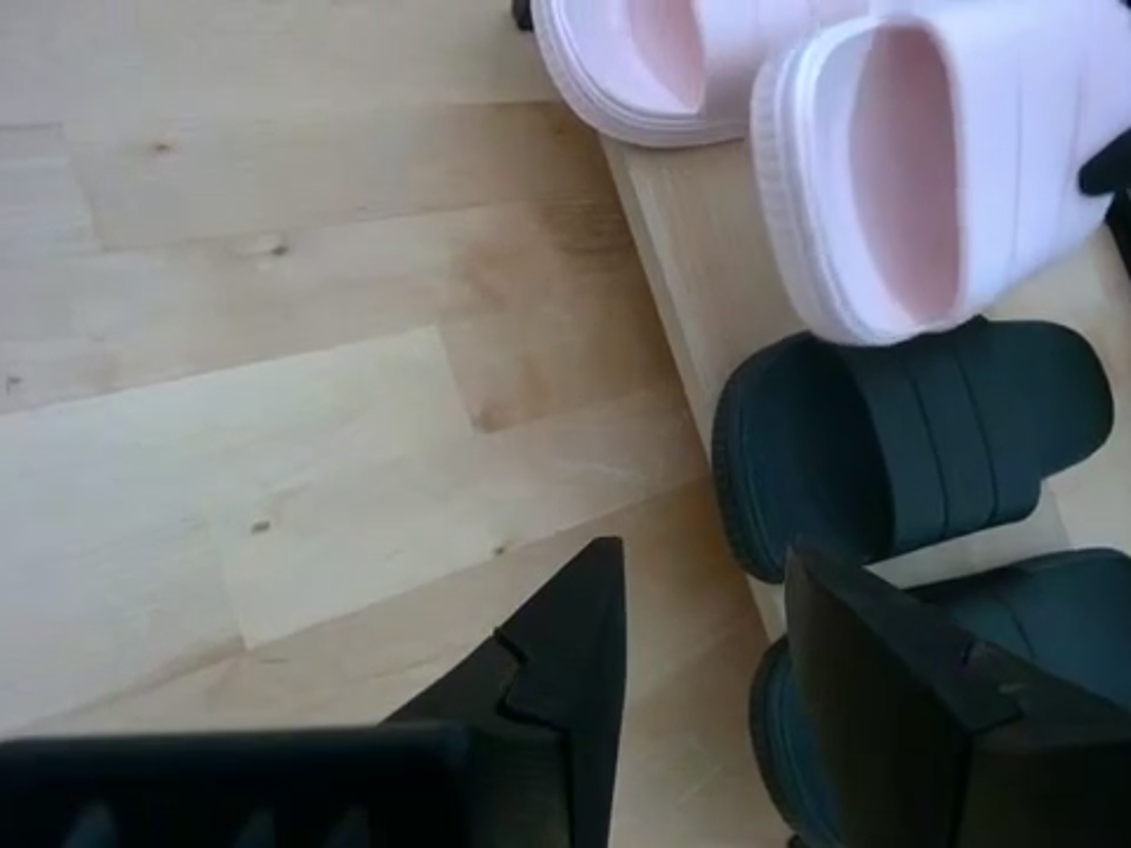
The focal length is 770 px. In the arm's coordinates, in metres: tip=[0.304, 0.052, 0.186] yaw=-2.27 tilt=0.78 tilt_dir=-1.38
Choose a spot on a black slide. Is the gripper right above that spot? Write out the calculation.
Black slide: at (891, 448)
Going straight down, the gripper lands at: (380, 593)
Error right in the image ≈ 0.152 m
Error up in the image ≈ 0.052 m
Image right, in the arm's axes = (cos(yaw), sin(yaw)) = (cos(-2.27), sin(-2.27)) = (-0.644, -0.765)
Image up, in the arm's axes = (-sin(yaw), cos(yaw)) = (0.765, -0.644)
Move = error right × image right + error up × image up = 0.152 × (-0.644, -0.765) + 0.052 × (0.765, -0.644) = (-0.058, -0.150) m
Target = tip + move = (0.304, 0.052) + (-0.058, -0.150) = (0.246, -0.098) m
Length of the move = √((-0.058)² + (-0.150)²) = 0.161 m
Lined up (within 0.02 m)? 0.161 ≥ 0.02, so no
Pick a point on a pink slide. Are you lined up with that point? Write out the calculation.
Pink slide: at (938, 109)
Going straight down, the gripper lands at: (380, 593)
Error right in the image ≈ 0.100 m
Error up in the image ≈ 0.128 m
Image right, in the arm's axes = (cos(yaw), sin(yaw)) = (cos(-2.27), sin(-2.27)) = (-0.644, -0.765)
Image up, in the arm's axes = (-sin(yaw), cos(yaw)) = (0.765, -0.644)
Move = error right × image right + error up × image up = 0.100 × (-0.644, -0.765) + 0.128 × (0.765, -0.644) = (0.034, -0.159) m
Target = tip + move = (0.304, 0.052) + (0.034, -0.159) = (0.338, -0.107) m
Length of the move = √(0.034² + (-0.159)²) = 0.163 m
Lined up (within 0.02 m)? 0.163 ≥ 0.02, so no
